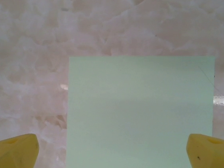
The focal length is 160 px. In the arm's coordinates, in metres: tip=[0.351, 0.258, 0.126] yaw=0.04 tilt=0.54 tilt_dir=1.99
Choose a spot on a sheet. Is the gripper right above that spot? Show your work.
Sheet: pixel (140, 104)
Going straight down, the gripper lands at: (130, 113)
Offset right in the image ≈ 0.011 m
Offset up in the image ≈ 0.011 m
Image right, in the arm's axes = (cos(yaw), sin(yaw)) = (cos(0.04), sin(0.04)) = (0.999, 0.040)
Image up, in the arm's axes = (-sin(yaw), cos(yaw)) = (-0.040, 0.999)
Move = offset right · image right + offset up · image up = 0.011 · (0.999, 0.040) + 0.011 · (-0.040, 0.999) = (0.011, 0.011) m
New position = tip + move = (0.351, 0.258) + (0.011, 0.011) = (0.362, 0.269) m
Length of the move = √(0.011² + 0.011²) = 0.016 m
Lined up (within 0.02 m)? 0.016 < 0.02, so yes
